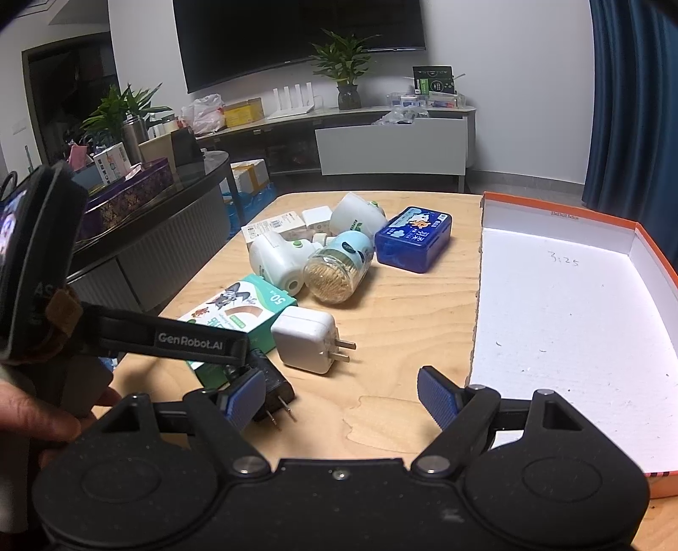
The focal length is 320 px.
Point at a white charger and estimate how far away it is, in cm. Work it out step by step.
Position in the image: (307, 340)
Opposite edges: (283, 310), (330, 368)
Span in the image = sqrt((330 - 283)**2 + (368 - 310)**2) = 75 px
Real span ~ 5.2 cm
Distance = focal length * real span / span in the image = 320 * 5.2 / 75 = 22.2 cm
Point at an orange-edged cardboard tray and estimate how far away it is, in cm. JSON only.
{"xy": [563, 304], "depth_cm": 23.9}
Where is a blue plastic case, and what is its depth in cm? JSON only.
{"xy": [413, 243], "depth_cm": 29.3}
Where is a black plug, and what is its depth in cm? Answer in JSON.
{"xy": [273, 396], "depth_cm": 19.6}
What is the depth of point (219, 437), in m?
0.065
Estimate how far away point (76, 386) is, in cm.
11.5
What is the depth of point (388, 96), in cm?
124.7
